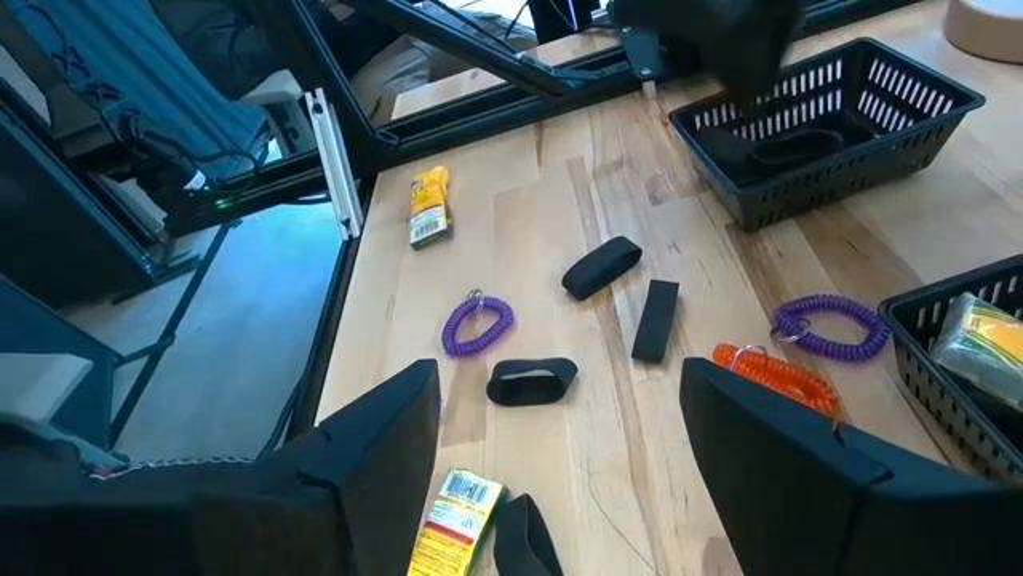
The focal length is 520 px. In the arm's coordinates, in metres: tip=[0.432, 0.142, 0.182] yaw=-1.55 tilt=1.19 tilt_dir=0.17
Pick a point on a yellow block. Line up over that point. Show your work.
Yellow block: pixel (456, 520)
Spot straight below the gripper: below the picture
Gap right in the picture ≈ -0.110 m
Gap up in the picture ≈ 0.046 m
Picture right, in the arm's axes = (cos(yaw), sin(yaw)) = (cos(-1.55), sin(-1.55)) = (0.021, -1.000)
Picture up, in the arm's axes = (-sin(yaw), cos(yaw)) = (1.000, 0.021)
Move = gap right * picture right + gap up * picture up = -0.110 * (0.021, -1.000) + 0.046 * (1.000, 0.021) = (0.044, 0.111) m
Goal = tip + move = (0.432, 0.142) + (0.044, 0.111) = (0.476, 0.253) m
Length of the move = sqrt(0.044^2 + 0.111^2) = 0.119 m
Lined up before the move (within 0.02 m)? 0.119 >= 0.02, so no
